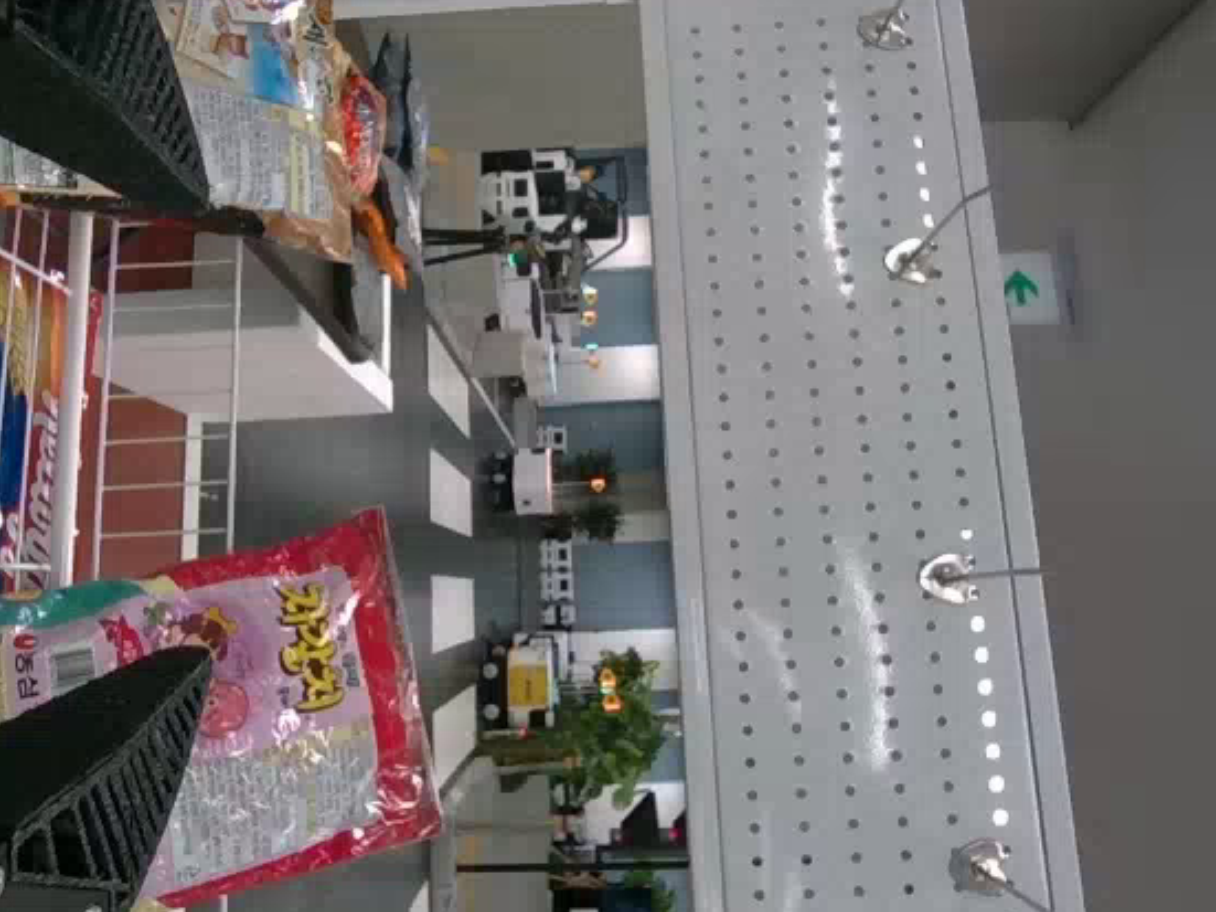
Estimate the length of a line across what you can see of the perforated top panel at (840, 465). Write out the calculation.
Physical span ≈ 19.5 cm
Opposite edges: (667, 477), (1024, 453)
Apparent span = √((1024 - 667)² + (477 - 453)²) = 358 px
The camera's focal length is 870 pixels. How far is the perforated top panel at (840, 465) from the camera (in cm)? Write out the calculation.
Depth = focal length · physical span / apparent span = 870 · 19.5 / 358 = 47.4 cm
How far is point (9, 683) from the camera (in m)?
0.38
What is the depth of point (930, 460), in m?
0.47
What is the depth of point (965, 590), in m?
0.46
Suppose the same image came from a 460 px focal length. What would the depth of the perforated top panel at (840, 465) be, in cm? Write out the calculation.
Depth = focal length · physical span / apparent span = 460 · 19.5 / 358 = 25.1 cm
